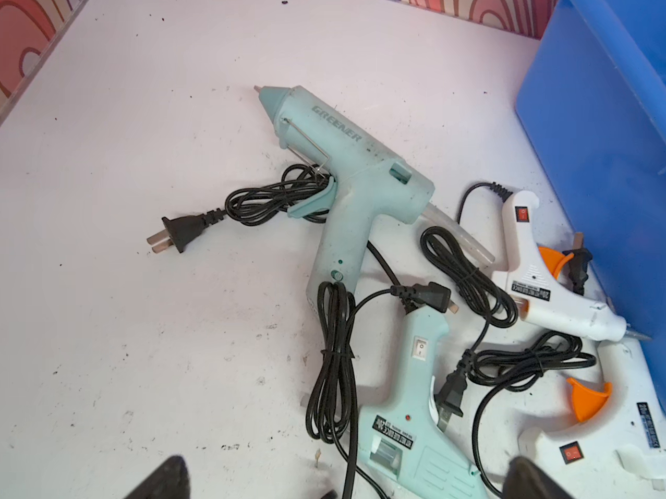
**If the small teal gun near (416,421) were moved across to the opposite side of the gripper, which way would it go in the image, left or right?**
left

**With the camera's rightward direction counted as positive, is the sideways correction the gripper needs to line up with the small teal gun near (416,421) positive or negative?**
positive

